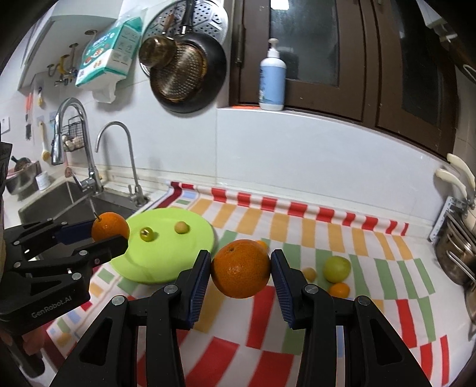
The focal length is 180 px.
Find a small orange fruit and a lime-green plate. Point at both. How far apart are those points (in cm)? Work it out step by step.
Small orange fruit: at (242, 265), depth ~ 10.7 cm
Lime-green plate: at (157, 261), depth ~ 29.9 cm
Difference across the image ~ 16.5 cm
Depth difference = 29.9 - 10.7 = 19.2 cm
Distance = sqrt(difference across the image**2 + depth difference**2) = sqrt(16.5**2 + 19.2**2) = 25.3 cm
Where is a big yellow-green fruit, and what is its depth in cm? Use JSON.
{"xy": [336, 269], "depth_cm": 26.2}
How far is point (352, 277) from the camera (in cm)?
28.1
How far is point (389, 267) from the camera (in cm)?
28.9
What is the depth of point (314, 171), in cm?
41.5
